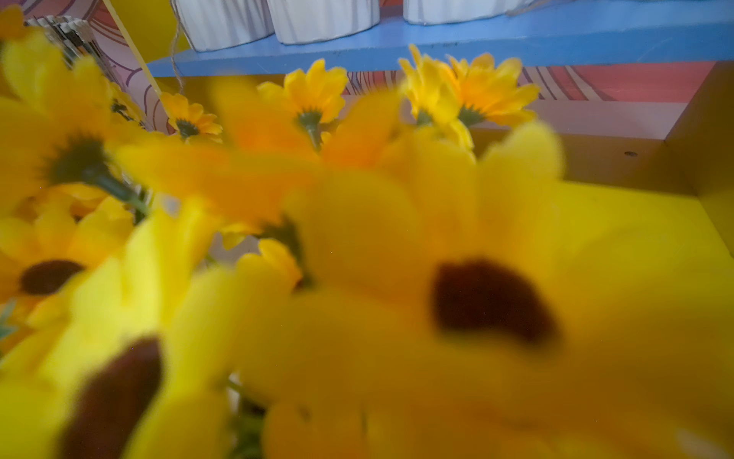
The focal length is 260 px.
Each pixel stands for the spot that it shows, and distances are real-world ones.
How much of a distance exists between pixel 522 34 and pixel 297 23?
0.151m

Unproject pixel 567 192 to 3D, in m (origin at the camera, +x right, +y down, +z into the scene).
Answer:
(0.197, -0.031, 0.238)

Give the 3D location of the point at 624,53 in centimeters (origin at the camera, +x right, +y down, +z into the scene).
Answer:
(12.1, -7.4, 11.6)

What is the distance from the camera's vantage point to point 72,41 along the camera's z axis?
11.98 inches

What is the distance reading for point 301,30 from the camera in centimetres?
19.4

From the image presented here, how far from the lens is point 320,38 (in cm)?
19.8

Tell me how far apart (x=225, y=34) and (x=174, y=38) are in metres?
0.089

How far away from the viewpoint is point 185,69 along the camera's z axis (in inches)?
9.34

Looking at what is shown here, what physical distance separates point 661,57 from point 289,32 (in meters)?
0.216

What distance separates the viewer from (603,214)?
0.707 ft

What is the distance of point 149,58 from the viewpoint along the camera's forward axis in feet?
0.885

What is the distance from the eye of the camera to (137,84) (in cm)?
51.2

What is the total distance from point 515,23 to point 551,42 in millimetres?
35

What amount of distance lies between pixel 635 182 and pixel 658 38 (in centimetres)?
18.2

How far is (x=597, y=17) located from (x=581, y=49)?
2.7cm

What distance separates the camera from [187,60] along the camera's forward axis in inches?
9.31

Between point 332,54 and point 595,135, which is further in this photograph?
point 595,135

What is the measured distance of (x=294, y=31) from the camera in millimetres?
197

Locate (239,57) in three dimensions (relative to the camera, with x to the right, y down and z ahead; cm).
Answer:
(-9.4, -13.0, 20.8)
